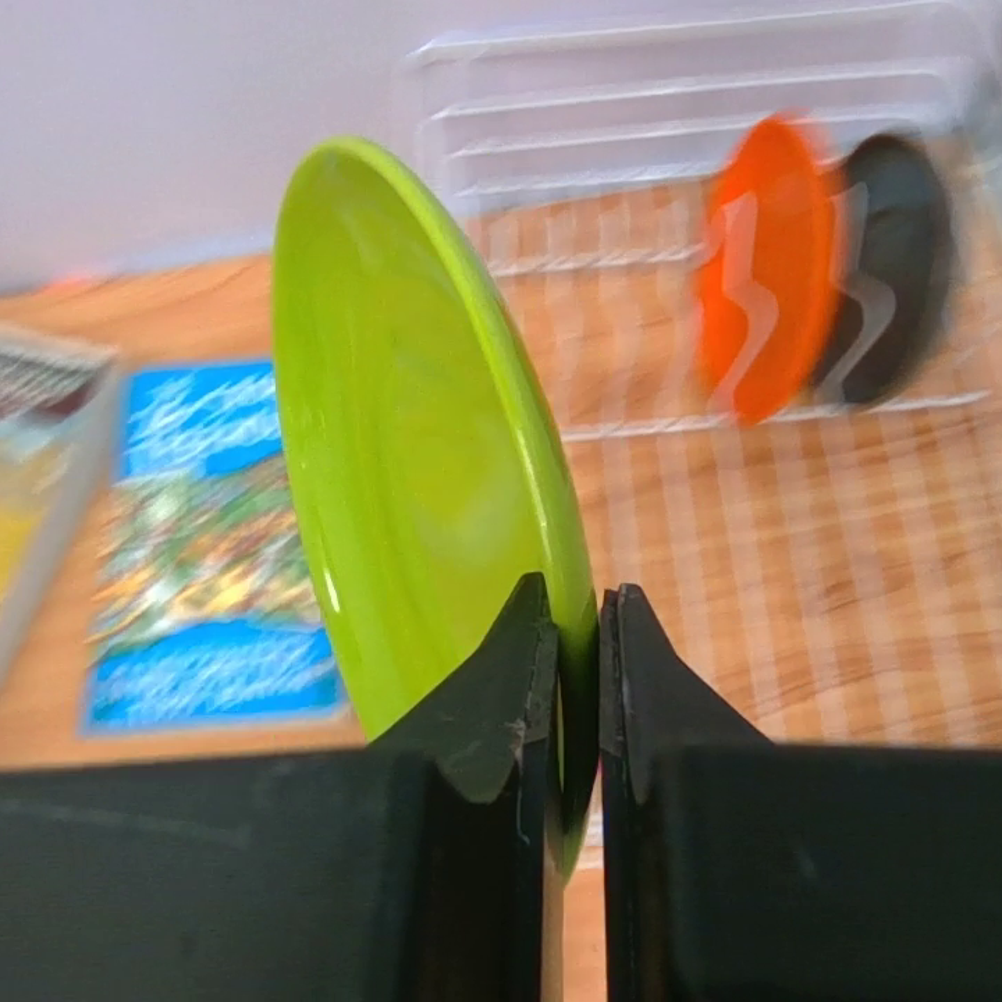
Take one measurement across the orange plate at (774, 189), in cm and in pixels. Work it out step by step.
Actual span ≈ 14.7 cm
Edges: (763, 419), (771, 116)
Span in the image = √((771 - 763)² + (419 - 116)²) = 303 px
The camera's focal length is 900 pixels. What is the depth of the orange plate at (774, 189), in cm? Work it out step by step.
Distance from the camera = focal length × actual span / span in the image = 900 × 14.7 / 303 = 43.7 cm
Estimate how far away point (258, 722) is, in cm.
42.3
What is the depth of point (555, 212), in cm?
56.1
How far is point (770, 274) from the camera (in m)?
0.42
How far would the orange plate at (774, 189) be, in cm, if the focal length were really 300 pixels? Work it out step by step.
Distance from the camera = focal length × actual span / span in the image = 300 × 14.7 / 303 = 14.6 cm
